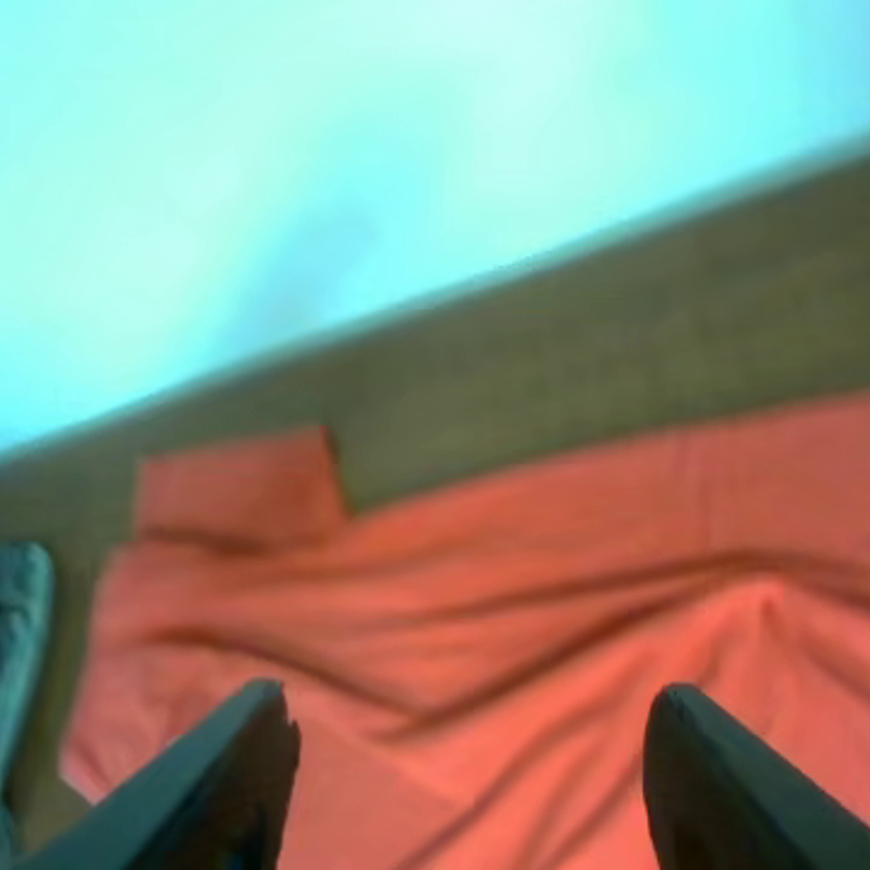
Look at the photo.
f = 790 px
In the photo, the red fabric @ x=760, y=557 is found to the right of the gripper.
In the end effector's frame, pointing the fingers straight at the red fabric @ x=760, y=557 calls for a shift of 6.9 in to the right and 7.6 in down.
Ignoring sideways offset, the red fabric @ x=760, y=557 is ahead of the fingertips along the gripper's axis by 12.9 in.
